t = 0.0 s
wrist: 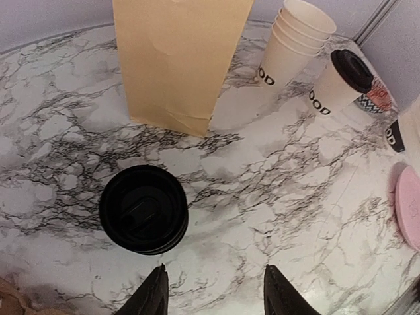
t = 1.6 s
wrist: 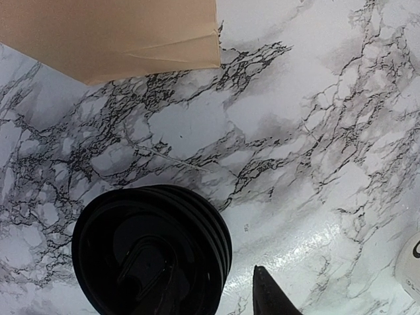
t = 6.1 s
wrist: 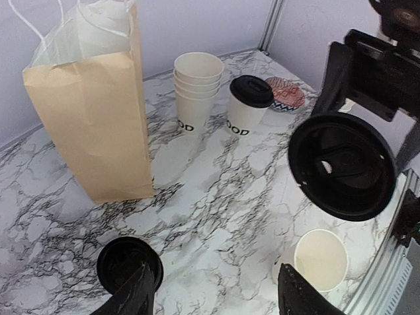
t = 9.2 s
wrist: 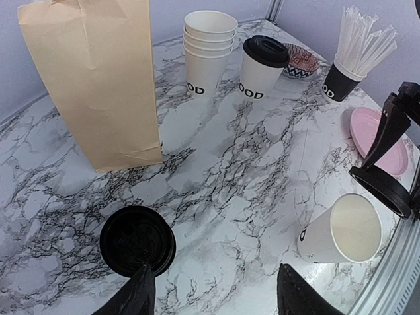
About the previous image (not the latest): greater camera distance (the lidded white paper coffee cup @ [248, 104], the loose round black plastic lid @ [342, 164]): lidded white paper coffee cup
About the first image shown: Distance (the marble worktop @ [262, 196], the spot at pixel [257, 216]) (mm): 30
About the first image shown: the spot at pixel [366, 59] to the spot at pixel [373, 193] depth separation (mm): 212
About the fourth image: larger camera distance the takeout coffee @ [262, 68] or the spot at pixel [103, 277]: takeout coffee @ [262, 68]
